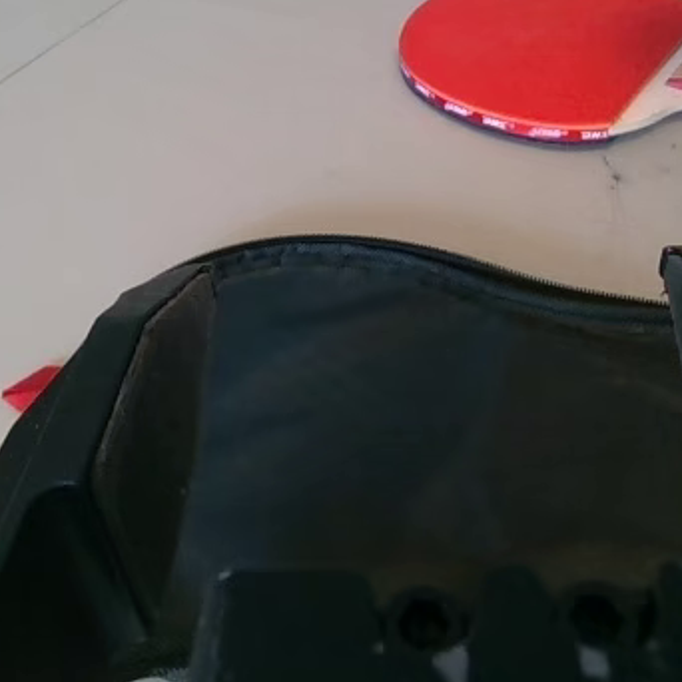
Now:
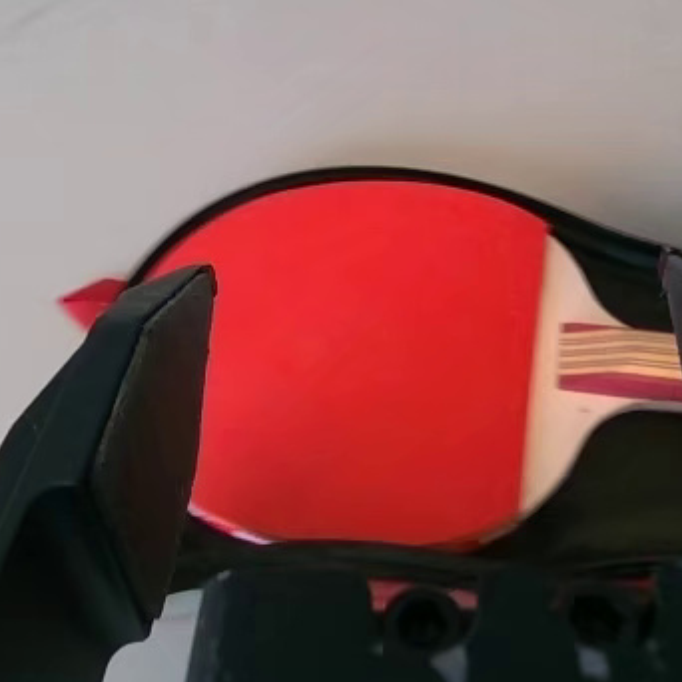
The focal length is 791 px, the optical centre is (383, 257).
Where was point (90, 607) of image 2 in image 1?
on the gripper
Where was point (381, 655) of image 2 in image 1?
on the gripper
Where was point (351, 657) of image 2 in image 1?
on the gripper
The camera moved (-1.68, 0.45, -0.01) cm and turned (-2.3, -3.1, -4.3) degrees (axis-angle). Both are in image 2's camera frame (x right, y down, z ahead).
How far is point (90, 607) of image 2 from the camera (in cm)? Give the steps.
Match in image 1: it moves with the camera, so can't triangulate
Depth by eye ≈ 8.3 cm
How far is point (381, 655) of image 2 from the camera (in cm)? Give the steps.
Match in image 1: it moves with the camera, so can't triangulate
Depth by eye ≈ 5.8 cm
